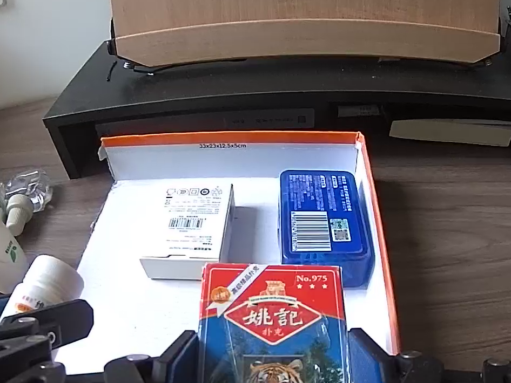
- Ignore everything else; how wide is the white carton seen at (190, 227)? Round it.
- Around 6 cm.
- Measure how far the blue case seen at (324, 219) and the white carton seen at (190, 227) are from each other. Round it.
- Around 10 cm.
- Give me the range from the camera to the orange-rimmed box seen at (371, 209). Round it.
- Around 27 cm.
